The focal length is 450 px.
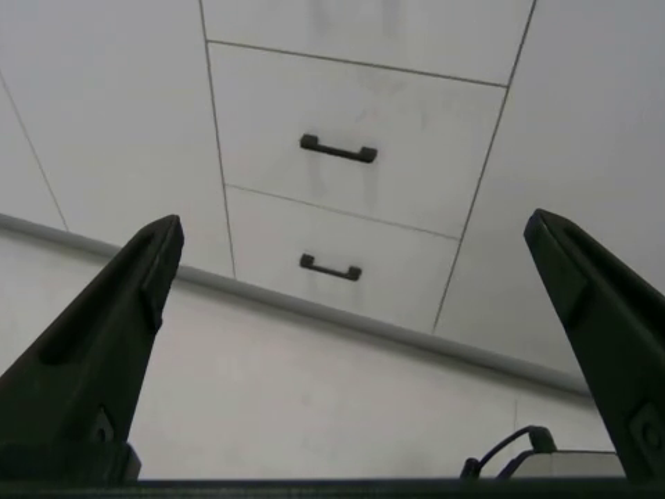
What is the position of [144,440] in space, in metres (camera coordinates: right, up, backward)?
(-0.306, -0.310, -0.726)

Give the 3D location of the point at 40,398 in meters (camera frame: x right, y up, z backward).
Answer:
(-0.046, -0.023, -0.070)

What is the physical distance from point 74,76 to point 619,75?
27.80 inches

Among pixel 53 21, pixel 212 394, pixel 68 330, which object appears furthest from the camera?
pixel 212 394

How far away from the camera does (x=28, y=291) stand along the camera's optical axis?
0.906 m

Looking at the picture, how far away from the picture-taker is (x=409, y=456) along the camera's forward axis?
0.724 meters

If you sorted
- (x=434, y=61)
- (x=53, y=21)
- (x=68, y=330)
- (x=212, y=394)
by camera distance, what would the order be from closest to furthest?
1. (x=68, y=330)
2. (x=434, y=61)
3. (x=53, y=21)
4. (x=212, y=394)

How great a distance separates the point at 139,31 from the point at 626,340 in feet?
2.176

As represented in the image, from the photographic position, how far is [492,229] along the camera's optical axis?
2.027 ft

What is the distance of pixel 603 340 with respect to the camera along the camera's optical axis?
3.85 inches

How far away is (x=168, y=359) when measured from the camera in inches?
32.34

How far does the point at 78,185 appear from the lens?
0.799 metres

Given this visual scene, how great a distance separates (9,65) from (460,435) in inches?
36.22

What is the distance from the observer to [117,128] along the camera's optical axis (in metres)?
0.697

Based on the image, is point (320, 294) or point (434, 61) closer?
point (434, 61)

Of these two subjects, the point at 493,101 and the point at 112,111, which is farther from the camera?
the point at 112,111

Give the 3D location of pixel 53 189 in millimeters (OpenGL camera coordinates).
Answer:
(-515, 111, -825)

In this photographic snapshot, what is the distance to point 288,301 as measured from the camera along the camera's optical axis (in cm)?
87.5

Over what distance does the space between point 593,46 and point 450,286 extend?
361 millimetres

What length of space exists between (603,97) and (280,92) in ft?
1.216

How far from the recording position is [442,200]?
61.3 centimetres

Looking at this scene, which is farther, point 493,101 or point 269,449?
point 269,449

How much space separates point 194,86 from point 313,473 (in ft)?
1.972
